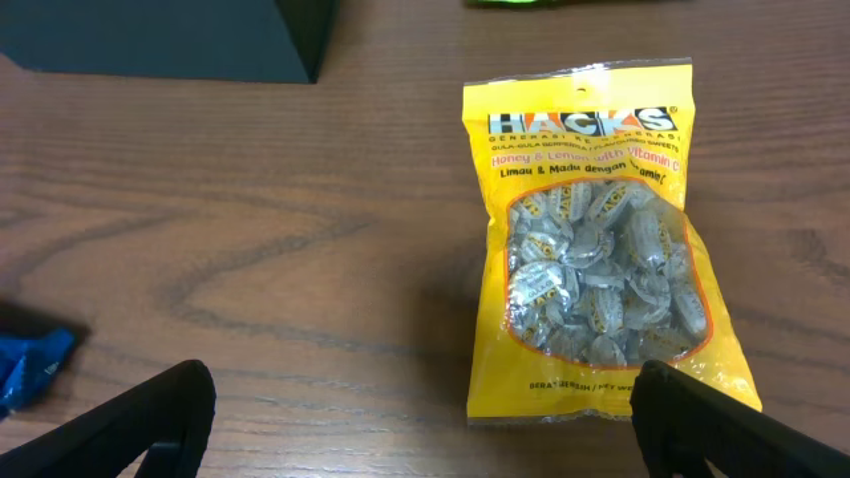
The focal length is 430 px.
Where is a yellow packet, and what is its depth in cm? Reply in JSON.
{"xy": [603, 300], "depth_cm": 17.6}
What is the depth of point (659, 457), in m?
0.085
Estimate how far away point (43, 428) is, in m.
0.200
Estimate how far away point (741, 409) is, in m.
0.069
